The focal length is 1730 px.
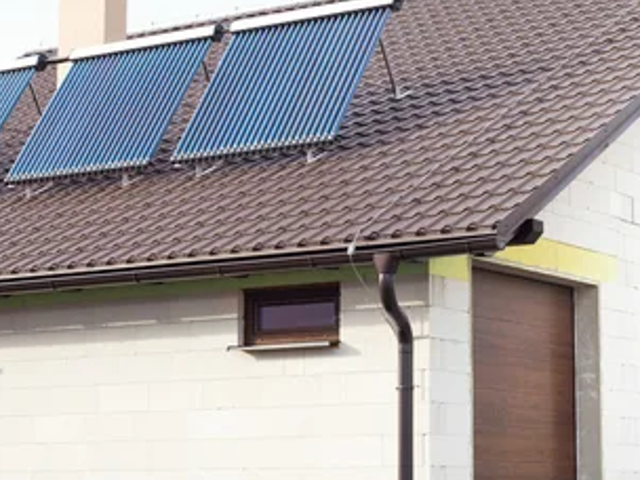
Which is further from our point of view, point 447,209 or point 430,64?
point 430,64

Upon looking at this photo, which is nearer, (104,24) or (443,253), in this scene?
(443,253)

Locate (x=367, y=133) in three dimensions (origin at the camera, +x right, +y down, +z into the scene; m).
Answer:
(0.41, -0.93, 15.13)

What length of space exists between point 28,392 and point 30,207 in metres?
2.15

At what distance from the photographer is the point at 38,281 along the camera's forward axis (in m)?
14.2

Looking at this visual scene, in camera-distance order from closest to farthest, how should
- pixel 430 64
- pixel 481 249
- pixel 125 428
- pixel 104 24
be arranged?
pixel 481 249 < pixel 125 428 < pixel 430 64 < pixel 104 24

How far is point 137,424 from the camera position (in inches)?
557

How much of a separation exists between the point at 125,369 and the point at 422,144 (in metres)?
3.07

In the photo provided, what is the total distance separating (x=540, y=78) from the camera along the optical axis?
50.0 feet

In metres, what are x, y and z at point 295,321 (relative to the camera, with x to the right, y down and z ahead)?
(-0.19, 0.63, 13.52)

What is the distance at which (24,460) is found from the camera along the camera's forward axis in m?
14.8

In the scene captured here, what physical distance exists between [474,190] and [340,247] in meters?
1.08

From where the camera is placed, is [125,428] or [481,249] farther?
[125,428]

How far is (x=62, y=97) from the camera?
17.2 m

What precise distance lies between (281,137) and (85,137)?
2.45 metres

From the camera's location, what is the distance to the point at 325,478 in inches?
514

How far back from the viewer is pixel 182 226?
14158 mm

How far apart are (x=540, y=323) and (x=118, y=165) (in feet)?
13.7

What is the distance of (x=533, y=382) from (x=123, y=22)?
7764 mm

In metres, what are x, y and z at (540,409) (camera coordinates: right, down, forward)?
(1.85, 1.43, 14.58)

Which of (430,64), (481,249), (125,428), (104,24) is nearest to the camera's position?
(481,249)

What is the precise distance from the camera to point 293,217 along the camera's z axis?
44.1 feet

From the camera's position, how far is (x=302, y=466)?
1319cm
